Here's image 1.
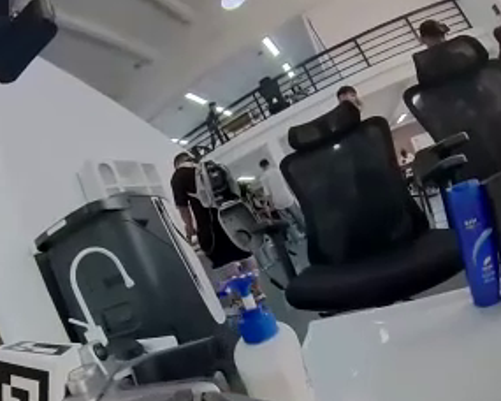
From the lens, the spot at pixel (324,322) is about 1.6ft away.
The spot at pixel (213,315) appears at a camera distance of 4.2ft.
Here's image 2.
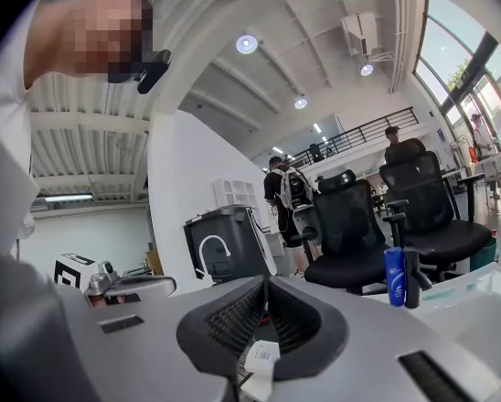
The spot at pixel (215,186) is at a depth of 9.1ft.
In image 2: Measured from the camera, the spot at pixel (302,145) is 18.5ft away.
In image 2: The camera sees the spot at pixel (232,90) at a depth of 13.9ft.
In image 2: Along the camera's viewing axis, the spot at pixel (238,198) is 9.5ft out.
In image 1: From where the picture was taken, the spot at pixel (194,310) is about 3.8ft away.
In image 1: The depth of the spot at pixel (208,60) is 18.8ft.
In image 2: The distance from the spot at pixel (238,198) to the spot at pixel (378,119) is 18.7ft.
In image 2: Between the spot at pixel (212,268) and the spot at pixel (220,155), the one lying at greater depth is the spot at pixel (220,155).
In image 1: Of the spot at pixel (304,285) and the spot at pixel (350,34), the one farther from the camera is the spot at pixel (350,34).
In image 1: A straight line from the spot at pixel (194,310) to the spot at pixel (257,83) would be 19.3ft long.
